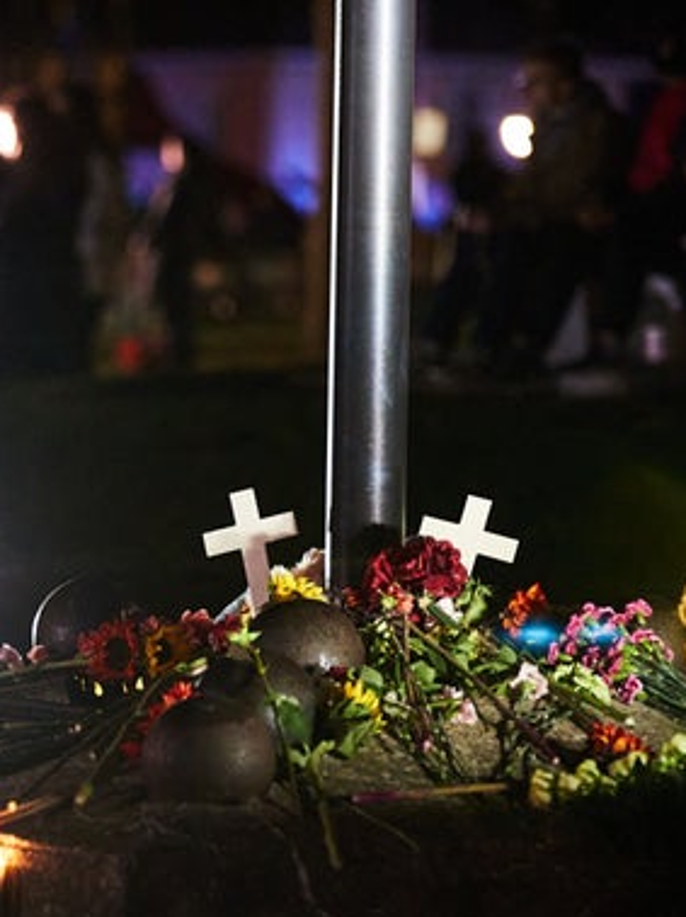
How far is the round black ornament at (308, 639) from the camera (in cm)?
800.4
